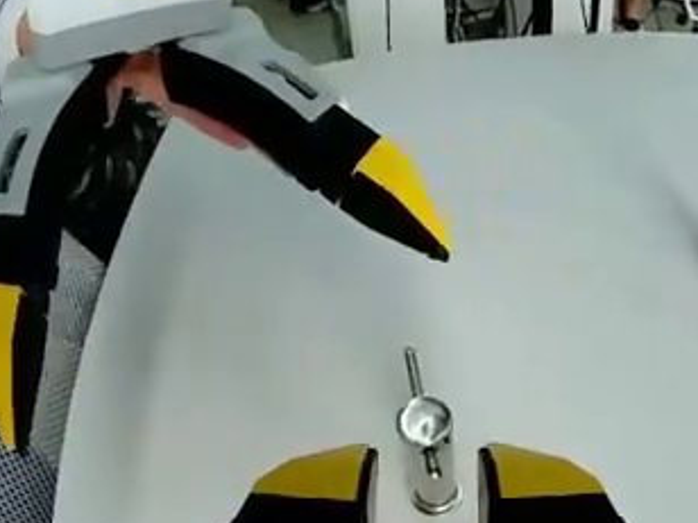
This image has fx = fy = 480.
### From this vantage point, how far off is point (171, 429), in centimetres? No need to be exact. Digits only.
19

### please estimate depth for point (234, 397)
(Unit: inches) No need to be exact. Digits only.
8

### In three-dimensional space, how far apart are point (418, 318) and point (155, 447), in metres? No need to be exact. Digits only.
0.13

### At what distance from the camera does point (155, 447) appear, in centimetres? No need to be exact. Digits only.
18

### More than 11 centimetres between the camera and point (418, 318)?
Yes

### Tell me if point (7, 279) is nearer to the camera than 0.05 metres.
No

